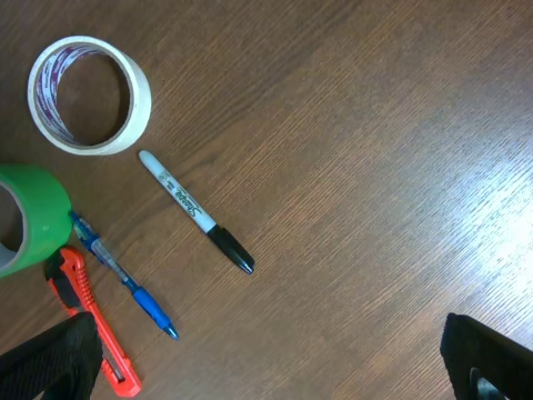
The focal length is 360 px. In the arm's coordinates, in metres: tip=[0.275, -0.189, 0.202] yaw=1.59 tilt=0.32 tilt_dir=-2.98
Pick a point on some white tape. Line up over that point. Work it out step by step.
White tape: at (71, 48)
Going straight down, the gripper lands at: (288, 213)
Offset right in the image ~ -0.171 m
Offset up in the image ~ 0.132 m
Image right, in the arm's axes = (cos(yaw), sin(yaw)) = (cos(1.59), sin(1.59)) = (-0.019, 1.000)
Image up, in the arm's axes = (-sin(yaw), cos(yaw)) = (-1.000, -0.019)
Move = offset right * image right + offset up * image up = -0.171 * (-0.019, 1.000) + 0.132 * (-1.000, -0.019) = (-0.129, -0.174) m
Target = tip + move = (0.275, -0.189) + (-0.129, -0.174) = (0.146, -0.363) m
Distance to move = sqrt((-0.129)**2 + (-0.174)**2) = 0.217 m
Lined up already (within 0.02 m)? 0.217 >= 0.02, so no
